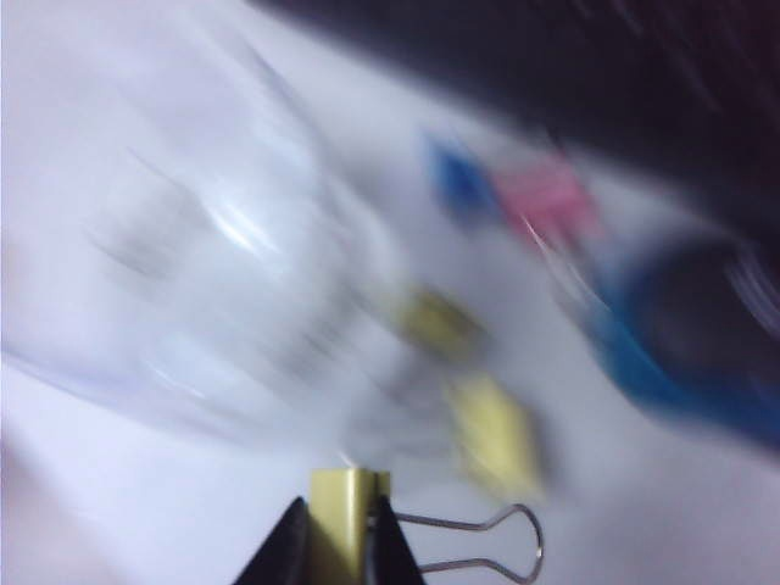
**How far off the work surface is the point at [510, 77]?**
0.7 inches

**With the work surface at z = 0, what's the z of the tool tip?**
2.8 inches

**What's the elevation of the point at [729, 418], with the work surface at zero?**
0.9 inches

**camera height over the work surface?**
6.7 inches

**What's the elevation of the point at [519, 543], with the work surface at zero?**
0.0 inches

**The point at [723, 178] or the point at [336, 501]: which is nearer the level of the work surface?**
The point at [723, 178]

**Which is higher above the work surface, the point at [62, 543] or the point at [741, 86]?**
The point at [741, 86]

